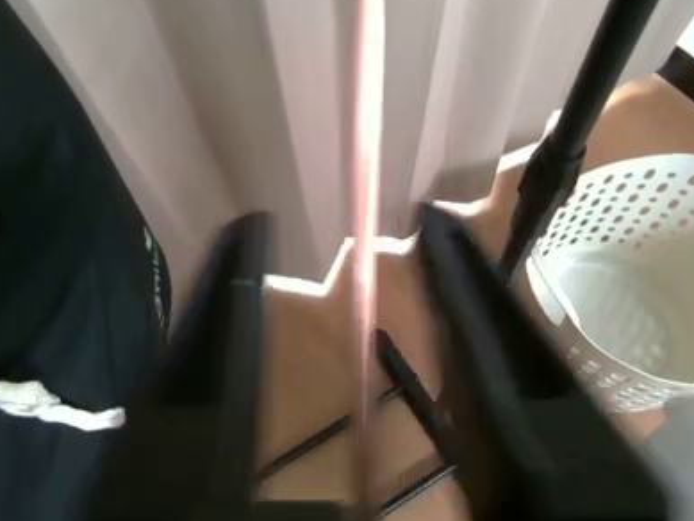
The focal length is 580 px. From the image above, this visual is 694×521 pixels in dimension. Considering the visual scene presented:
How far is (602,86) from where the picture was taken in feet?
1.05

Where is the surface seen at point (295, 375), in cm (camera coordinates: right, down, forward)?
(-10.7, 22.8, 115.6)

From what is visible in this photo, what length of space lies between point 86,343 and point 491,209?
1132 millimetres

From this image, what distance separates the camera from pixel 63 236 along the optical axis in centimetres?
25.9

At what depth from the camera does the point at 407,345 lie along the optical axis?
3.831 ft

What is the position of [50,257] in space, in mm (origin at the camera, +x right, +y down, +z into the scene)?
(-136, -1, 255)

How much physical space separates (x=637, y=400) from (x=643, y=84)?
2.725 feet

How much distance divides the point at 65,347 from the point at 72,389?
27mm

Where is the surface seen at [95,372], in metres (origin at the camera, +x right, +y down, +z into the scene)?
(-0.133, 0.059, 0.296)

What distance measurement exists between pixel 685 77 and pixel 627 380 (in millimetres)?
835

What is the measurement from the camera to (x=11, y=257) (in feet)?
0.78

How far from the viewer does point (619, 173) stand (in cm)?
102.9

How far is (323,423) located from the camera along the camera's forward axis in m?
1.11

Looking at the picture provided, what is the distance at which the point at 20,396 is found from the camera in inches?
10.24

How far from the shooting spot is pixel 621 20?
0.949ft

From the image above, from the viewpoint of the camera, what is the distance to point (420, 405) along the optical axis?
1117 millimetres

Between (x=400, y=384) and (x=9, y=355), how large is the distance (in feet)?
3.10
